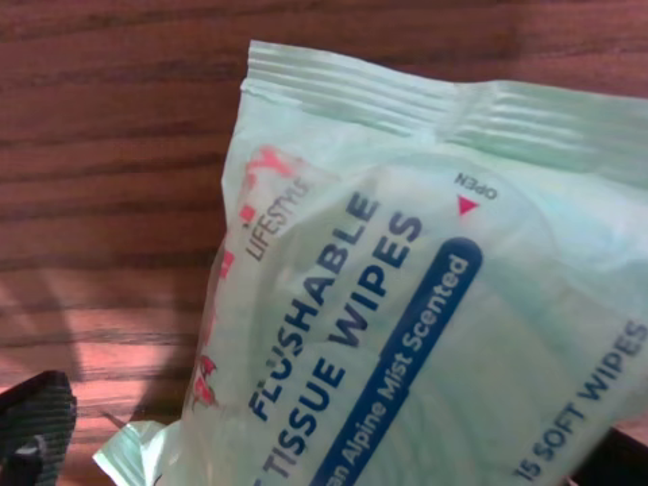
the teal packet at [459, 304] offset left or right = 21mm right
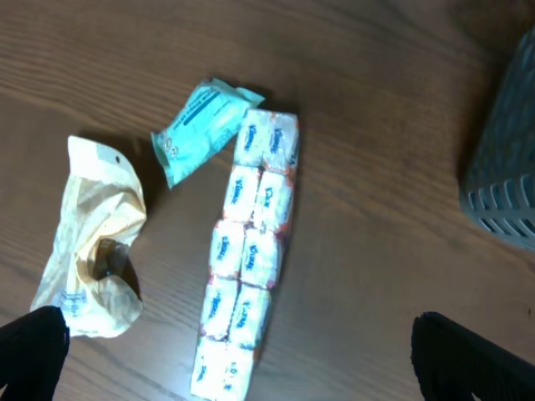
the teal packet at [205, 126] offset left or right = 34mm left
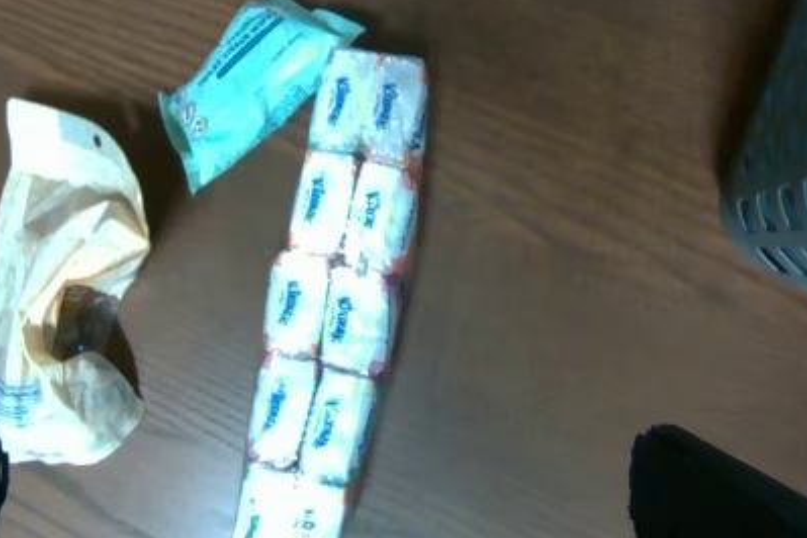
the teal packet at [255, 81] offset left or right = 33mm left
